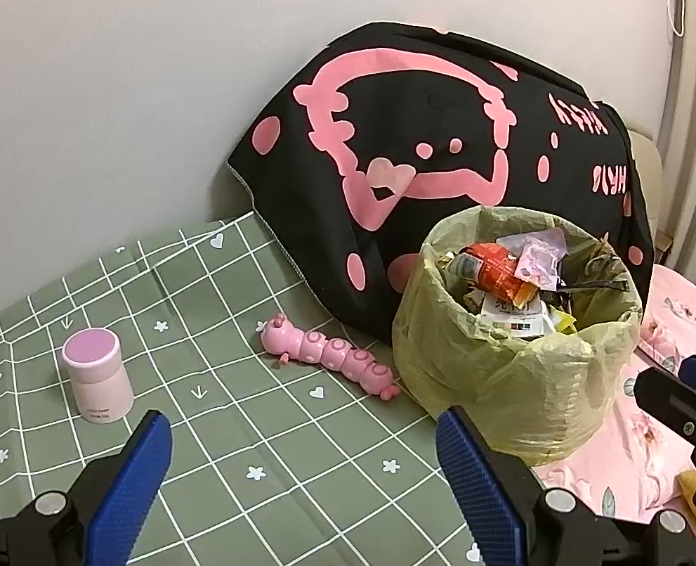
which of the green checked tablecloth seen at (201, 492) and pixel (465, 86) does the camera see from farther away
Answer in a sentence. Ranking the green checked tablecloth seen at (201, 492) and pixel (465, 86) by depth, the farther comes out as pixel (465, 86).
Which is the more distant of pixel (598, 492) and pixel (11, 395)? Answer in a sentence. Between pixel (598, 492) and pixel (11, 395), the object deeper in the scene is pixel (598, 492).
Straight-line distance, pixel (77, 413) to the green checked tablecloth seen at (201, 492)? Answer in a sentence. The distance from pixel (77, 413) to the green checked tablecloth seen at (201, 492) is 14.2 centimetres.
